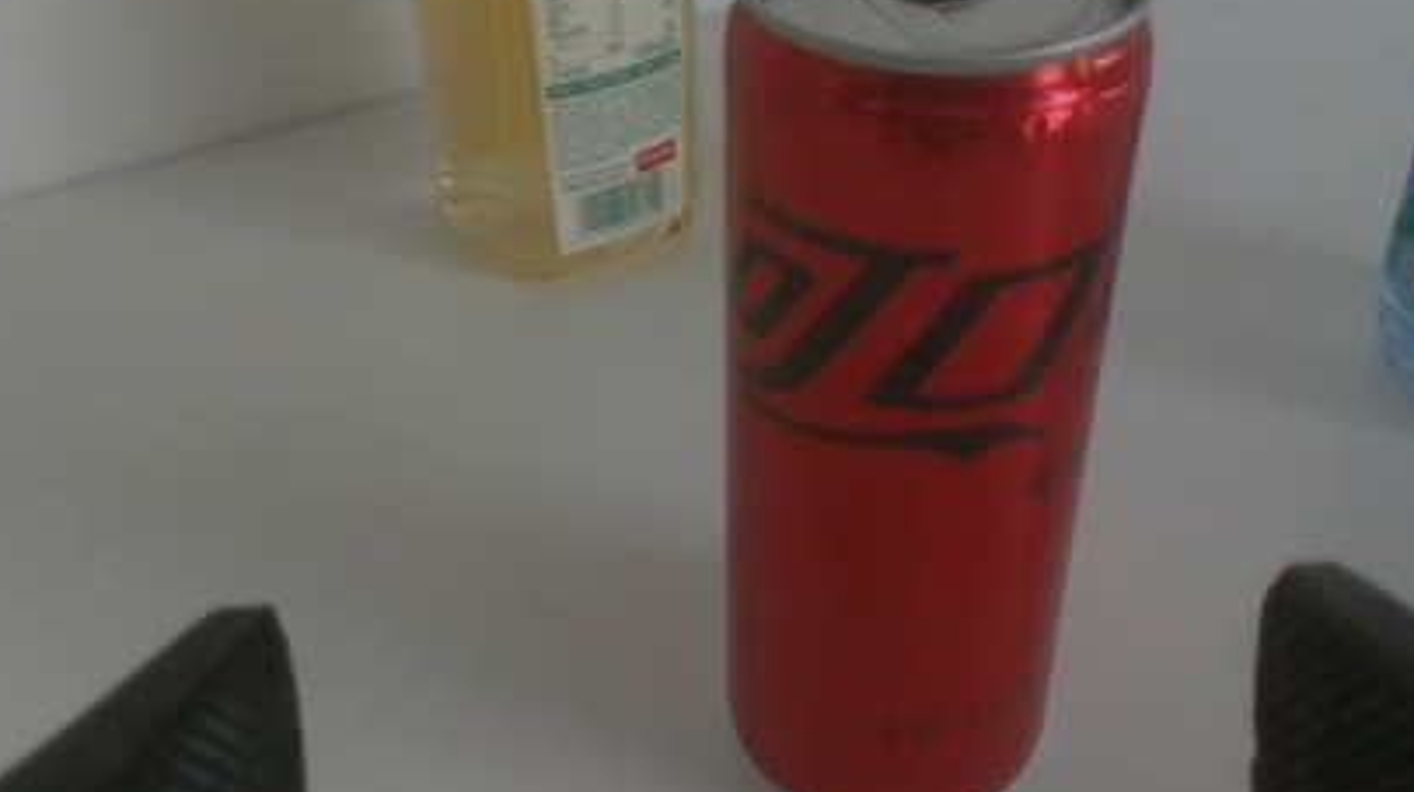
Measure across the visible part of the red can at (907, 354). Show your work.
Actual span ≈ 5.2 cm
Edge pixels: (727, 354), (1101, 354)
Apparent span = 1101 − 727 = 374 px
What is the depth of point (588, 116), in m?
0.381
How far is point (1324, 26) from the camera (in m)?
0.528
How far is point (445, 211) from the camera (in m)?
0.426
